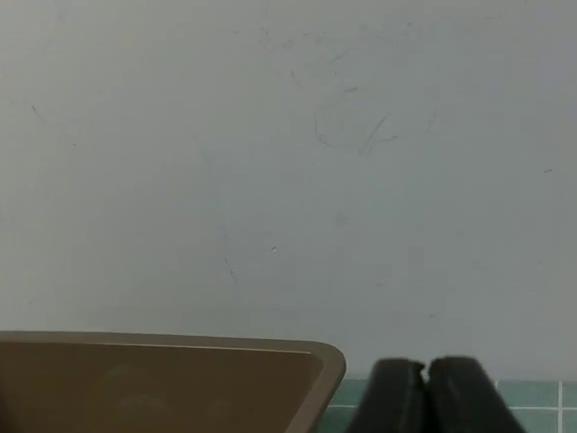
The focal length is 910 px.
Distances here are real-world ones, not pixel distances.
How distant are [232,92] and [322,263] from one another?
0.15 m

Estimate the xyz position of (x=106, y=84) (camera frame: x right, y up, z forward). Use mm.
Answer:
(-132, 97, 684)

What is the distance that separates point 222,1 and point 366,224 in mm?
189

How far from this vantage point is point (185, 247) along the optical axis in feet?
2.38

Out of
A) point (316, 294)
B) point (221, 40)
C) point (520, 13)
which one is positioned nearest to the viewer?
point (520, 13)

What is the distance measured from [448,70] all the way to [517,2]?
6.5 centimetres

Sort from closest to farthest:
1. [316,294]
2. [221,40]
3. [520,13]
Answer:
[520,13]
[221,40]
[316,294]

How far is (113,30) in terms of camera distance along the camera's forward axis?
0.66 meters

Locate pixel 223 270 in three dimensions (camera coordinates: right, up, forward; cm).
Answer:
(-5.0, -4.2, 72.6)

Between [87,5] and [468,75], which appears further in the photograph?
[87,5]

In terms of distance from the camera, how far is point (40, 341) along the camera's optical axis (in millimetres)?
672

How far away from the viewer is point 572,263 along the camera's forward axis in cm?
63.3

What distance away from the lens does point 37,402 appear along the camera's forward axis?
68.6 cm

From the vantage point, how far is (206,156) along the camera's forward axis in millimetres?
686

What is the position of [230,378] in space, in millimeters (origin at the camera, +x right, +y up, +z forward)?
(-38, -108, 620)

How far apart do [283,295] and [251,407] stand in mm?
122

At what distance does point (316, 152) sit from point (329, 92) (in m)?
0.05

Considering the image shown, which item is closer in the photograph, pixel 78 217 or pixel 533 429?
pixel 533 429

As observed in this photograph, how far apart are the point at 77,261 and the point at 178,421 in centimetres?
18.5

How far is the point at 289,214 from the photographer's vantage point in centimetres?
68.7

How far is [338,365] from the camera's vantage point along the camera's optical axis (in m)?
0.57

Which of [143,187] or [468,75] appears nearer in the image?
[468,75]

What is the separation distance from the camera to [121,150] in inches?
27.79
